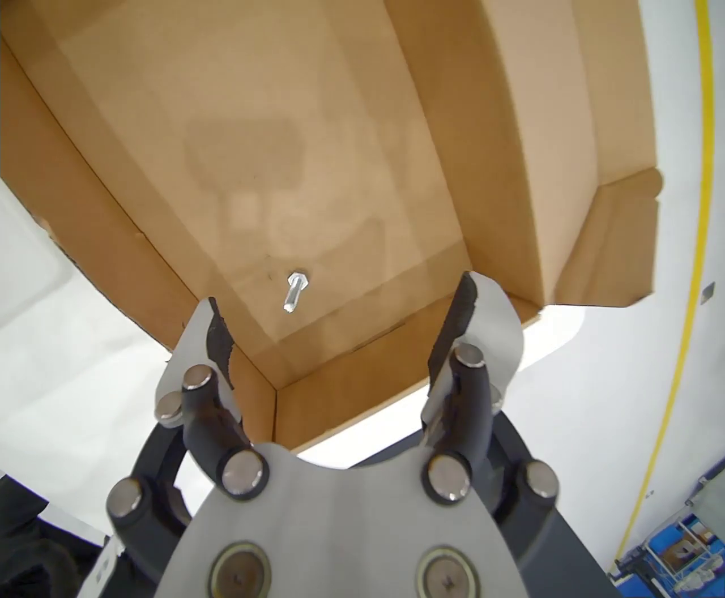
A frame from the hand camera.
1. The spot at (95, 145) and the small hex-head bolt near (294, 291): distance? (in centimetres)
Around 14.6 centimetres.
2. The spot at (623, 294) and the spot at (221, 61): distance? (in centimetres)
Around 28.5 centimetres.
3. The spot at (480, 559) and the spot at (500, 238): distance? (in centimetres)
Around 17.8 centimetres.
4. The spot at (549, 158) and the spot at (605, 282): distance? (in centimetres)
Around 9.5 centimetres.
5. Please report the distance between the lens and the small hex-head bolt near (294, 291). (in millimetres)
Its depth is about 202 millimetres.
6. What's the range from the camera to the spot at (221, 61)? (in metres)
0.149 metres or so.
